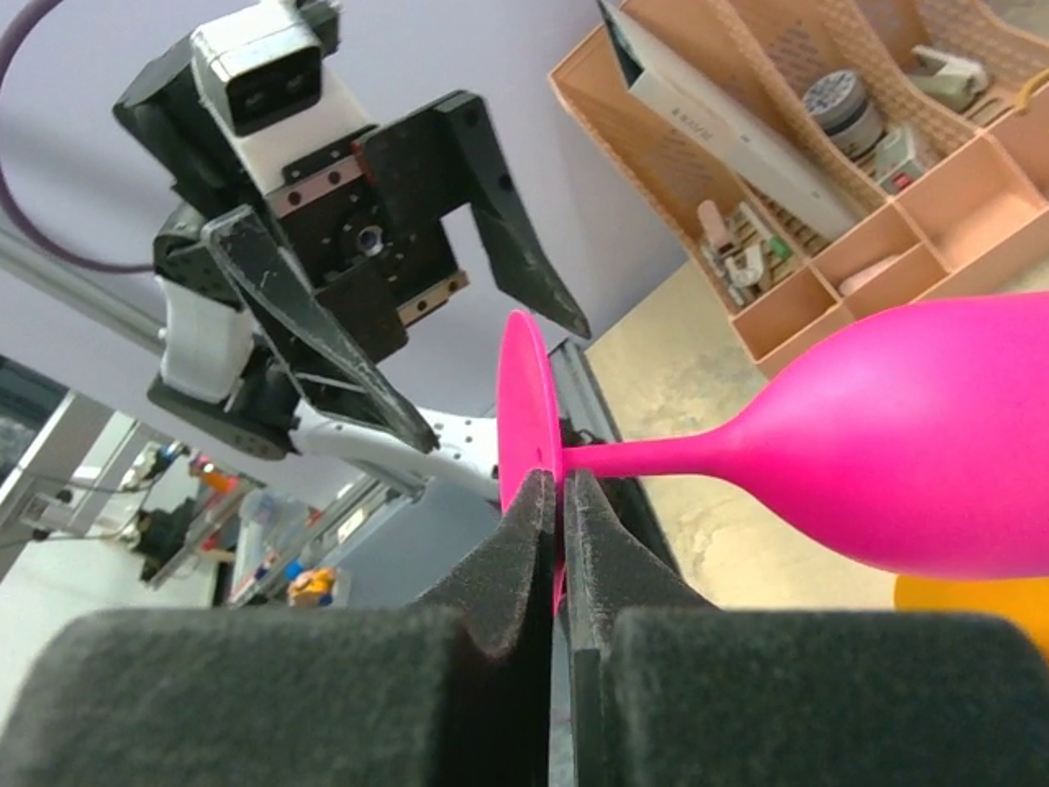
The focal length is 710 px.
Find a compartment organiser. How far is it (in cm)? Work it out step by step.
Location: (972, 200)
Edges: (944, 165), (1001, 242)
Size in pixels = √((1001 - 944)² + (242 - 165)²) = 96 px
Actual size ≈ 7.7 cm
Distance from the camera = focal length × actual size / size in pixels = 710 × 7.7 / 96 = 56.9 cm
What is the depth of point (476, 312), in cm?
89.7
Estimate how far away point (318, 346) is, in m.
0.296
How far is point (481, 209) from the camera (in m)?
0.346
